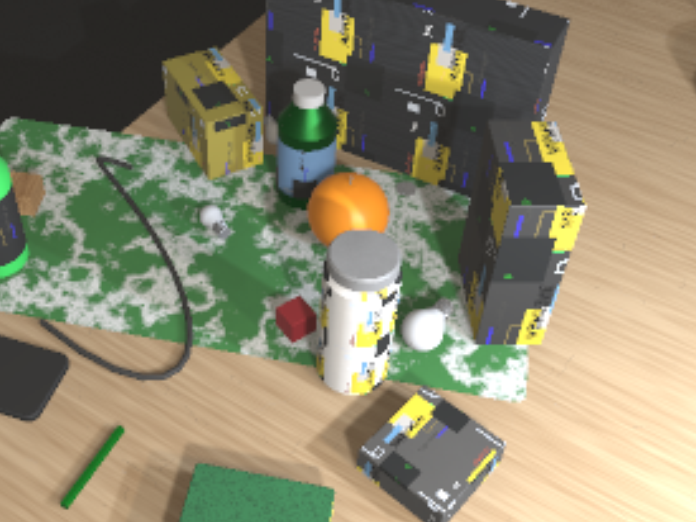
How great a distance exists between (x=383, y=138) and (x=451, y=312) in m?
0.22

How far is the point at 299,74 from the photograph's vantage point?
98.3 centimetres

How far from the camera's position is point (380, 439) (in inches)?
29.67

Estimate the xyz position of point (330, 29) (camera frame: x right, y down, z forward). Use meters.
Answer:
(-0.017, -0.229, 0.925)

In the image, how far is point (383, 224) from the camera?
895 millimetres

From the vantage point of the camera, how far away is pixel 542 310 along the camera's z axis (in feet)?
2.72

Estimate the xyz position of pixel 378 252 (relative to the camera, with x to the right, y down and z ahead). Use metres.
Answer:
(0.023, -0.007, 0.726)

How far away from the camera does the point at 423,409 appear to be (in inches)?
30.54

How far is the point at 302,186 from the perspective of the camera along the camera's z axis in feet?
3.08

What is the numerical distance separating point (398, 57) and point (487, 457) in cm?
38.6

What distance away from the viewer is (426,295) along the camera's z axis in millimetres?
895

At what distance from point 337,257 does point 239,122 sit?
28.5 centimetres

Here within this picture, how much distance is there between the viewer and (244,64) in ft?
3.70

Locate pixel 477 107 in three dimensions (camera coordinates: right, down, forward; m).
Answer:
(0.123, -0.147, 0.909)

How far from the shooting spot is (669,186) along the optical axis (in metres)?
1.02
